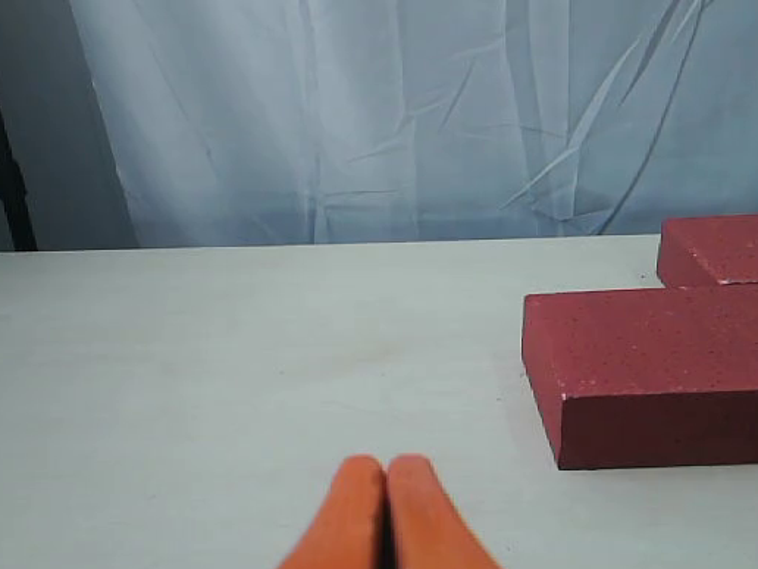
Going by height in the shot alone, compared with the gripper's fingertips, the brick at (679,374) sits higher.
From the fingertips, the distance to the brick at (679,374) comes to 31.3 centimeters.
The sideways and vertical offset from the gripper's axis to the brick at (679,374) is 16.0 centimeters right and 9.2 centimeters down.
